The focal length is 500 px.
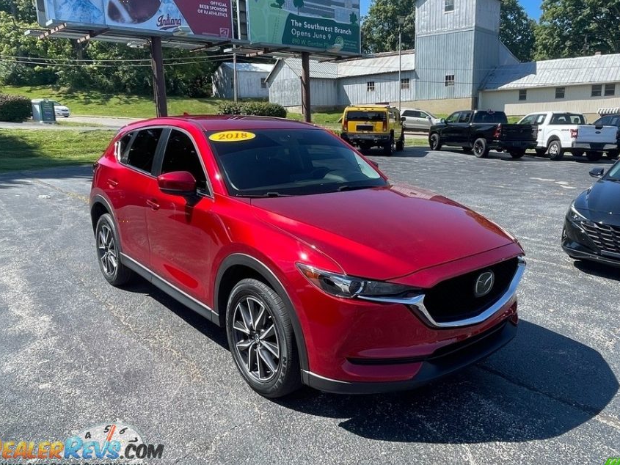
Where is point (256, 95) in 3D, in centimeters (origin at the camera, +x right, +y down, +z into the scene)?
(-596, -1529, 5604)

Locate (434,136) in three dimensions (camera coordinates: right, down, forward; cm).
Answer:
(584, -450, 2336)

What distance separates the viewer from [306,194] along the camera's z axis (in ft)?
12.1

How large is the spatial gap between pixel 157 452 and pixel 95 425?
507mm

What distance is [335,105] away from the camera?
47.5 meters

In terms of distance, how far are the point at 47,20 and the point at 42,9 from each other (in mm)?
357

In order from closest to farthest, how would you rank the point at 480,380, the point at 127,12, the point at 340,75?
the point at 480,380 < the point at 127,12 < the point at 340,75

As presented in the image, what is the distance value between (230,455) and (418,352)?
1.16m

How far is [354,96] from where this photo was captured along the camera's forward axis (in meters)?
46.4

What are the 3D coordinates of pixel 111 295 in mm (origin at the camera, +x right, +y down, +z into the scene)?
(-1999, 640, 5132)

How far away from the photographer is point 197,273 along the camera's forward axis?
12.3 ft

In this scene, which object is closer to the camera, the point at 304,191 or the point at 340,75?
the point at 304,191

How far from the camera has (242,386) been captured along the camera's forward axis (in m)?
3.41

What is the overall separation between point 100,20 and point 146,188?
1632cm

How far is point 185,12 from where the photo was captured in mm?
19848

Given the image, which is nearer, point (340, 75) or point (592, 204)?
point (592, 204)

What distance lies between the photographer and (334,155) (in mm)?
4532

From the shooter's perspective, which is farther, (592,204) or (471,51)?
(471,51)

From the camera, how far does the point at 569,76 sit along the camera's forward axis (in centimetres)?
3701

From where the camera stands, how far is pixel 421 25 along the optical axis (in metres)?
42.0

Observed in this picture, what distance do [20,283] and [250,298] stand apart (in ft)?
11.9

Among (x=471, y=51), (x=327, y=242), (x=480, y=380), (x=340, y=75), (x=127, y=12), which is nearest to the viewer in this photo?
(x=327, y=242)

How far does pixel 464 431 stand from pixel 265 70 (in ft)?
186
